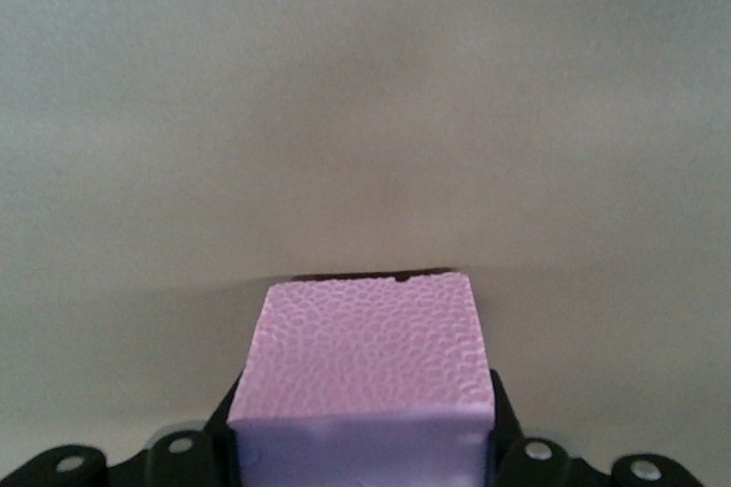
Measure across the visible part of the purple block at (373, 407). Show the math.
Physical size: about 5.5 cm
Edges: (231, 407), (493, 407)
Size in the image = 493 - 231 = 262 px
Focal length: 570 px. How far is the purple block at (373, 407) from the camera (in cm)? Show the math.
Distance from the camera = focal length * physical size / size in the image = 570 * 5.5 / 262 = 12.0 cm
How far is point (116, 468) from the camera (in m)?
0.114
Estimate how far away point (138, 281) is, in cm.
17.3
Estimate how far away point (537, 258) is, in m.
0.170
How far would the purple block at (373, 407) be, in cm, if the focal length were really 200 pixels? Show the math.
Distance from the camera = focal length * physical size / size in the image = 200 * 5.5 / 262 = 4.2 cm
